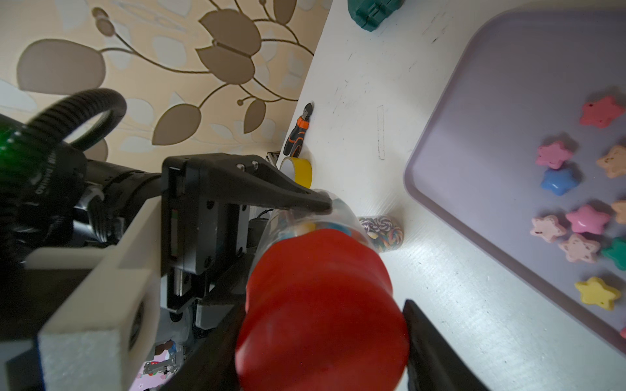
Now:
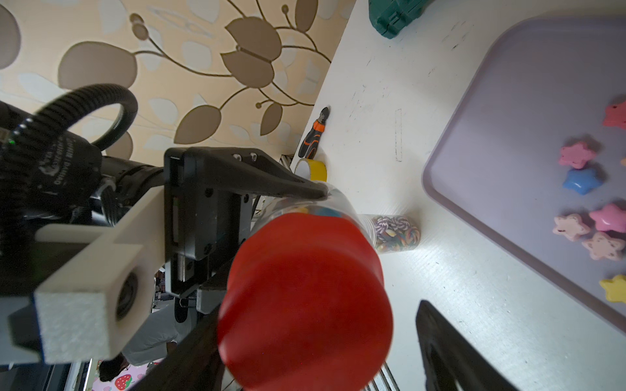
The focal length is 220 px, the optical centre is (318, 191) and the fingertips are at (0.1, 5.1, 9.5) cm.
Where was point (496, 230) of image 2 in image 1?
[476, 231]
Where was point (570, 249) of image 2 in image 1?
[547, 250]
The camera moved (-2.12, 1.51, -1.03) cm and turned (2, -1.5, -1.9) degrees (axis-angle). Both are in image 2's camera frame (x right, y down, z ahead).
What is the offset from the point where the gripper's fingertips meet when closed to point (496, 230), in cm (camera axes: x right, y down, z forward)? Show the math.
Same point in image 1: (476, 231)
Lens distortion: small
With the camera's turn undone = (476, 231) rotated by (-2, 1.5, 1.9) degrees = (485, 245)
Shift in y = 245 - 230 = 15 px
Pixels from centre = 245 - 191 = 54 px
Depth = (focal length × move down - pixels from centre × move ahead) / shift = (220 × 1.51 - 54 × (-1.03)) / 15 = (332.2 - (-55.62)) / 15 = 387.82 / 15 = 25.9 cm
Right of the camera ≈ 21.1 cm
Down from the camera ≈ 4.4 cm
From the fingertips = (right, down, depth) - fingertips = (21.1, 4.4, 25.9) - (0.1, 5.1, 9.5) = (21.0, -0.7, 16.4) cm
Would closing now pinch that exact spot? no
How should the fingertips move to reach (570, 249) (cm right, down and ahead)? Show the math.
Same point in image 1: (547, 250)
Lens distortion: small
With the camera's turn undone = (547, 250) rotated by (-2, 1.5, 1.9) degrees = (560, 268)
Shift in y = 268 - 249 = 19 px
Pixels from centre = 268 - 191 = 77 px
Depth = (focal length × move down - pixels from centre × move ahead) / shift = (220 × 1.51 - 77 × (-1.03)) / 19 = (332.2 - (-79.31)) / 19 = 411.51 / 19 = 21.7 cm
Right of the camera ≈ 25.0 cm
Down from the camera ≈ 5.4 cm
From the fingertips = (right, down, depth) - fingertips = (25.0, 5.4, 21.7) - (0.1, 5.1, 9.5) = (24.9, 0.3, 12.2) cm
Would closing now pinch that exact spot? no
